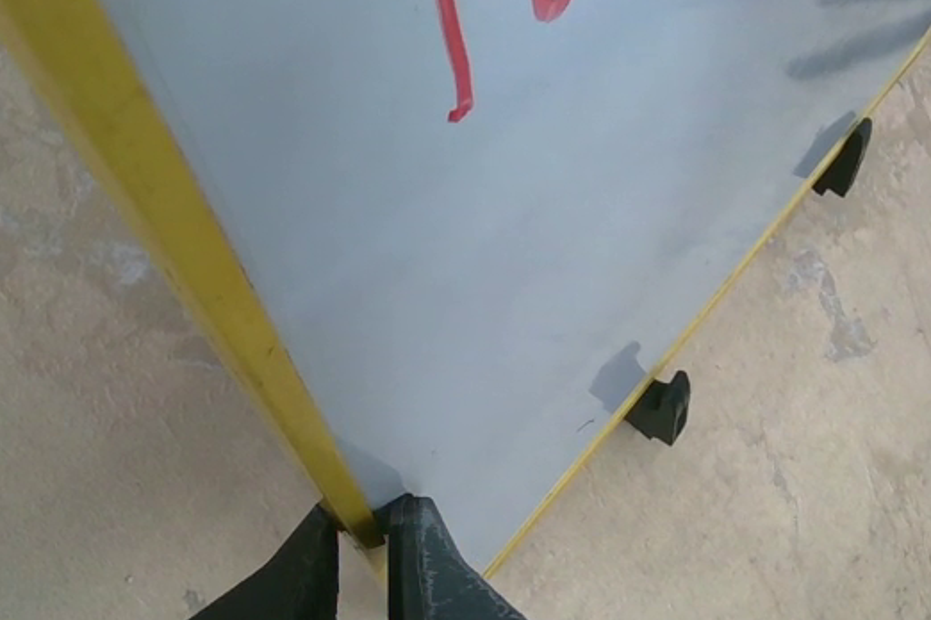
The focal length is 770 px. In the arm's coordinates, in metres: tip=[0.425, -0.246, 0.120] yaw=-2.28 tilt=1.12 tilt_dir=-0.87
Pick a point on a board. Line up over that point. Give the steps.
Board: pixel (452, 157)
Spot straight below the gripper: (377, 511)
Gap right in the image ≈ -0.010 m, after correcting for the viewing angle (in raw pixels, the point is right of the landing spot)
Gap up in the image ≈ 0.035 m
Image right, in the arm's axes = (cos(yaw), sin(yaw)) = (cos(-2.28), sin(-2.28)) = (-0.651, -0.759)
Image up, in the arm's axes = (-sin(yaw), cos(yaw)) = (0.759, -0.651)
Move = gap right · image right + gap up · image up = -0.010 · (-0.651, -0.759) + 0.035 · (0.759, -0.651) = (0.033, -0.015) m
Goal = tip + move = (0.425, -0.246) + (0.033, -0.015) = (0.458, -0.261) m
Length of the move = √(0.033² + (-0.015)²) = 0.036 m
Lined up before moving (within 0.02 m)? 0.036 ≥ 0.02, so no
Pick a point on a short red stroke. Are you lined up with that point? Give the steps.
Short red stroke: pixel (550, 4)
Spot straight below the gripper: (377, 511)
Gap right in the image ≈ -0.002 m
Gap up in the image ≈ 0.051 m
Image right, in the arm's axes = (cos(yaw), sin(yaw)) = (cos(-2.28), sin(-2.28)) = (-0.651, -0.759)
Image up, in the arm's axes = (-sin(yaw), cos(yaw)) = (0.759, -0.651)
Move = gap right · image right + gap up · image up = -0.002 · (-0.651, -0.759) + 0.051 · (0.759, -0.651) = (0.040, -0.032) m
Goal = tip + move = (0.425, -0.246) + (0.040, -0.032) = (0.465, -0.278) m
Length of the move = √(0.040² + (-0.032)²) = 0.051 m
Lined up (within 0.02 m)? 0.051 ≥ 0.02, so no
